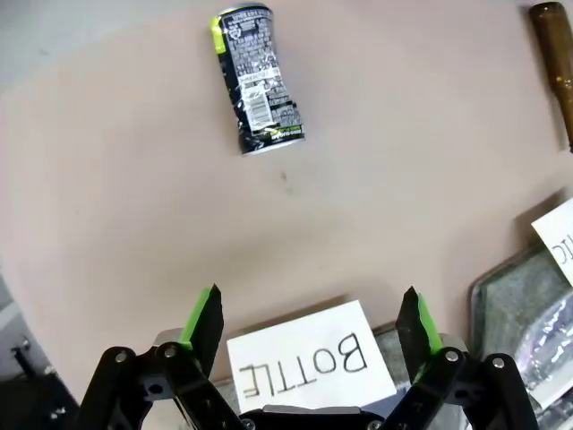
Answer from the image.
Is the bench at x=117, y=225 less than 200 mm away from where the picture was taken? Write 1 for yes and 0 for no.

0

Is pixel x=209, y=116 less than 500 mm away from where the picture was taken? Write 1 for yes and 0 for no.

1

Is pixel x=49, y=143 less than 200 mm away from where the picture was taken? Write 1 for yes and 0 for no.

0

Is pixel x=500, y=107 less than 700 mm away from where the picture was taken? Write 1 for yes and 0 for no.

1

